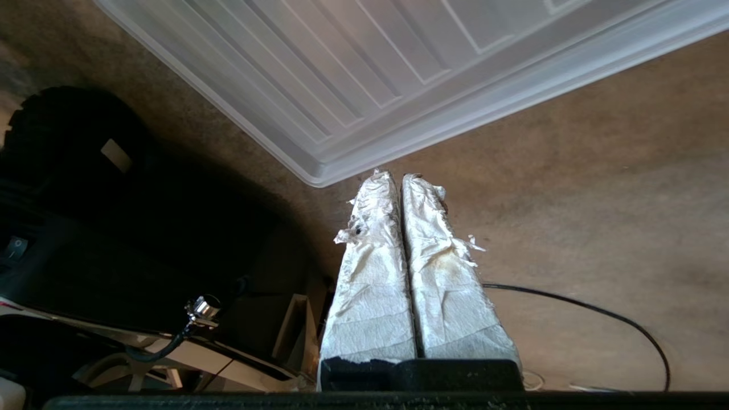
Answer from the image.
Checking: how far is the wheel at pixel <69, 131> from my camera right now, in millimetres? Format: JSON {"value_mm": 390}
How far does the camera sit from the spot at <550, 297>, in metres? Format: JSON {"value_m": 0.541}
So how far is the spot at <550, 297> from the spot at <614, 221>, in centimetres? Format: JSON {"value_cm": 23.1}
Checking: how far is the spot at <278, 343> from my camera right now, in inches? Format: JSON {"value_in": 22.0}
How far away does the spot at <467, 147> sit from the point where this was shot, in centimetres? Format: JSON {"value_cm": 32.3}
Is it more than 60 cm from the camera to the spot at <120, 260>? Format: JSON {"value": false}
